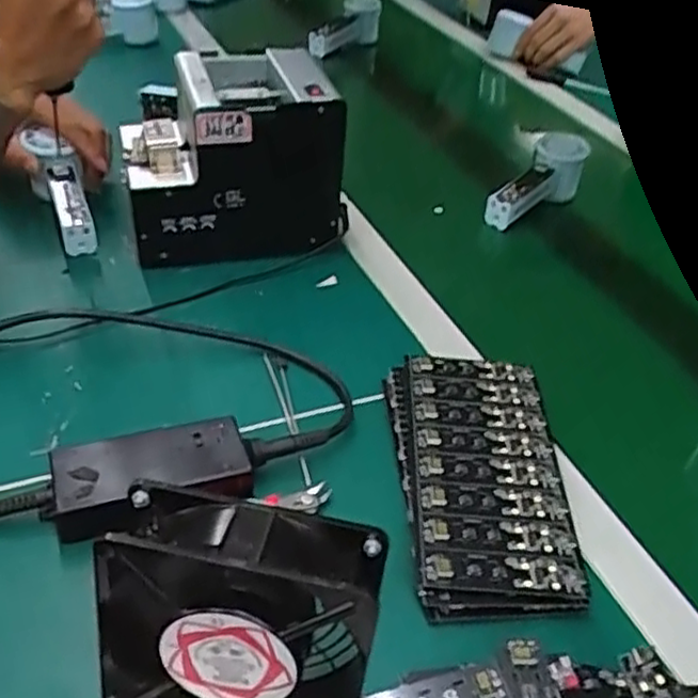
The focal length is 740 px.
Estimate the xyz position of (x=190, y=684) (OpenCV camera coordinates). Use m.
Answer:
(-0.072, 0.152, 0.335)

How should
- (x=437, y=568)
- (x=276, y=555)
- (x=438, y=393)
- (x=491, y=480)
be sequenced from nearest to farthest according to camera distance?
(x=276, y=555), (x=437, y=568), (x=491, y=480), (x=438, y=393)

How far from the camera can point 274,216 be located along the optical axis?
659mm

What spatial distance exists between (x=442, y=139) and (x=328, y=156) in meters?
1.00

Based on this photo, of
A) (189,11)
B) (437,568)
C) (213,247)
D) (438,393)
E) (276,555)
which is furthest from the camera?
(189,11)

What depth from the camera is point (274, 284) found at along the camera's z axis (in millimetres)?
658

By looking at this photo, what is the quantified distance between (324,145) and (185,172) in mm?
123

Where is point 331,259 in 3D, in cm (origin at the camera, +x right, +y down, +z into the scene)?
(-1.6, -8.1, 67.7)

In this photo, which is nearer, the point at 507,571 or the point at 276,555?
the point at 276,555

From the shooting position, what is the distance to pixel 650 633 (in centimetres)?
42.7

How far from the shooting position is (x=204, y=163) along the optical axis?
1.942 ft

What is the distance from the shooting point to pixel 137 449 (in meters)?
0.46

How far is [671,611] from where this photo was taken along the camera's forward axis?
0.44 metres

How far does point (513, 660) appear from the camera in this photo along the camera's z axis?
1.291 feet

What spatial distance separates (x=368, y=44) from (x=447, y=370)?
2.691ft

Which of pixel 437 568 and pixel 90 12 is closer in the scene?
pixel 437 568

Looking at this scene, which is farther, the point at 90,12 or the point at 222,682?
the point at 90,12

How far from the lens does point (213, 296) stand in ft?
2.09

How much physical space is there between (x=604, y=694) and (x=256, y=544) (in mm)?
212

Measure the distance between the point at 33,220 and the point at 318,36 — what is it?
1.860 feet

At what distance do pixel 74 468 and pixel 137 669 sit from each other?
5.63 inches

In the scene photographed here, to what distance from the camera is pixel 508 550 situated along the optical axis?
438mm

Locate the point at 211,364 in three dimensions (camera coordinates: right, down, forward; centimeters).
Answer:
(-10.5, 1.2, 56.6)
